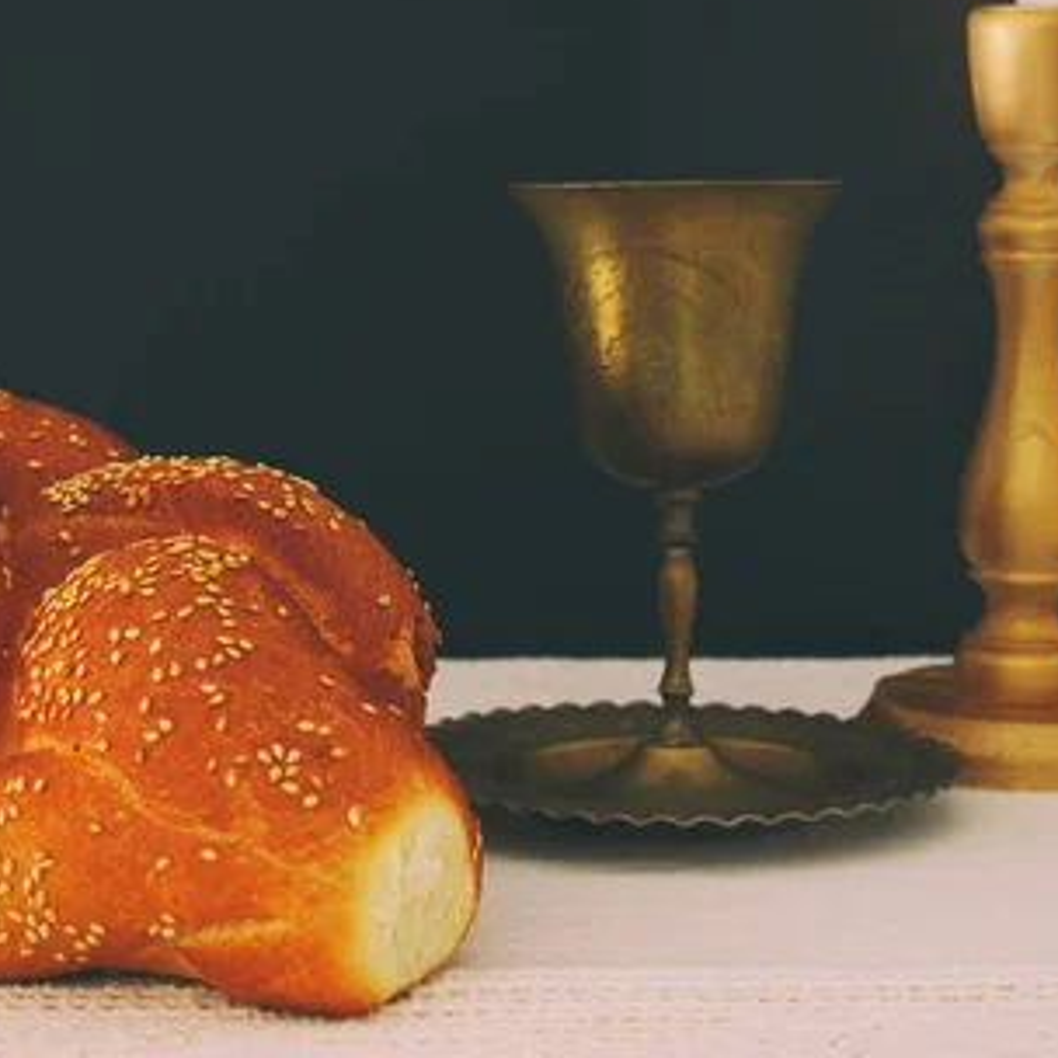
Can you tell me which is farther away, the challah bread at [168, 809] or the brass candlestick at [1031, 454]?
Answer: brass candlestick
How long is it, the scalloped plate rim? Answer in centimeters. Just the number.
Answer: 13.4
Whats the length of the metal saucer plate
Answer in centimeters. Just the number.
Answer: 14.0
